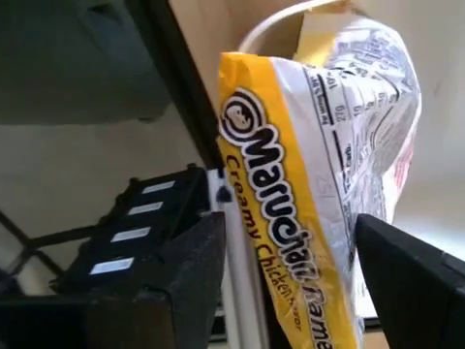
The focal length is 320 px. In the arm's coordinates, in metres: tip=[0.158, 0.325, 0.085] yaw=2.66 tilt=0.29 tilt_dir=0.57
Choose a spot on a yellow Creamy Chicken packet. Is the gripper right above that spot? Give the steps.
Yellow Creamy Chicken packet: pixel (316, 184)
Spot straight below the gripper: (294, 228)
Offset right in the picture ≈ 0.005 m
Offset up in the picture ≈ 0.026 m
Picture right, in the arm's axes = (cos(yaw), sin(yaw)) = (cos(2.66), sin(2.66)) = (-0.886, 0.463)
Picture up, in the arm's axes = (-sin(yaw), cos(yaw)) = (-0.463, -0.886)
Move = offset right × picture right + offset up × picture up = 0.005 × (-0.886, 0.463) + 0.026 × (-0.463, -0.886) = (-0.016, -0.021) m
New position = tip + move = (0.158, 0.325) + (-0.016, -0.021) = (0.142, 0.304) m
Length of the move = √((-0.016)² + (-0.021)²) = 0.026 m
Lined up (within 0.02 m)? 0.026 ≥ 0.02, so no
